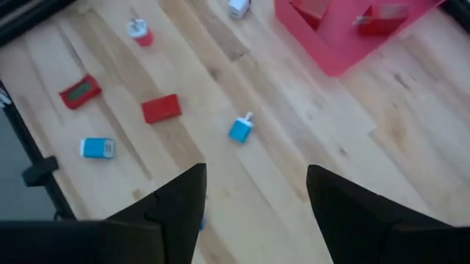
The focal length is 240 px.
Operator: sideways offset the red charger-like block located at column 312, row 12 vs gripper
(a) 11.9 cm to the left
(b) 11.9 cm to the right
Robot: b
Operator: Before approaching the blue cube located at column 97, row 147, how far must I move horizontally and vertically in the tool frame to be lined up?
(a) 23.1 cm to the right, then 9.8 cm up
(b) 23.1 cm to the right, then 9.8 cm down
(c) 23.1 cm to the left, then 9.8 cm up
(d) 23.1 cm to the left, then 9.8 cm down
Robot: d
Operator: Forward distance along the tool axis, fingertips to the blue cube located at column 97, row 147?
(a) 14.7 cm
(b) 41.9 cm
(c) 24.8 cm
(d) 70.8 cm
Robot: c
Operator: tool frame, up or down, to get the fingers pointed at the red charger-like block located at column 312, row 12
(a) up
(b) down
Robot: a
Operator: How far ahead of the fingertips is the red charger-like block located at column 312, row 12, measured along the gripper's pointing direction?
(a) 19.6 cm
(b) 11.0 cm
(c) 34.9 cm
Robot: c
